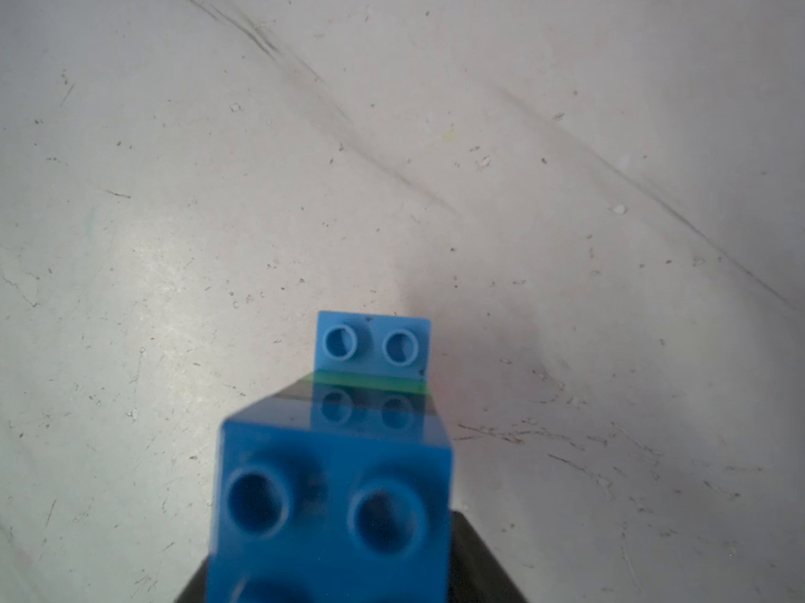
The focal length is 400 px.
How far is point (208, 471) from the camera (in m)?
0.176
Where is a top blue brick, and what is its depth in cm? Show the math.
Position in the image: (368, 344)
Opposite edges: (316, 341), (429, 350)
Size in pixels = sqrt((429 - 316)**2 + (350 - 341)**2) = 113 px
True size ~ 3.1 cm
Distance = focal length * true size / size in pixels = 400 * 3.1 / 113 = 11.0 cm
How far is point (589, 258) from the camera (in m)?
0.156
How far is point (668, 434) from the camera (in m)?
0.150
